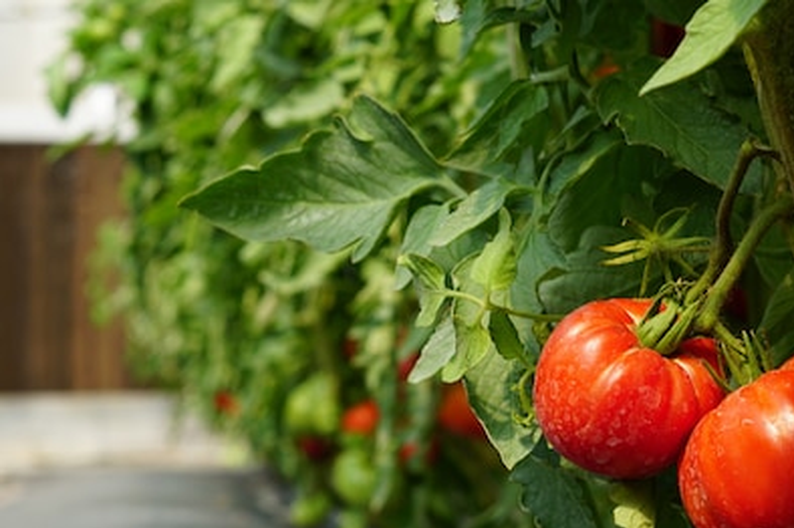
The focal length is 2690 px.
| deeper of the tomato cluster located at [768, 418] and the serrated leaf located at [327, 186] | the serrated leaf |
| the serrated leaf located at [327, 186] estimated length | 0.108 metres |
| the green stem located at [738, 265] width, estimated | 0.007 metres |
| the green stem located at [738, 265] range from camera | 1.038 metres |
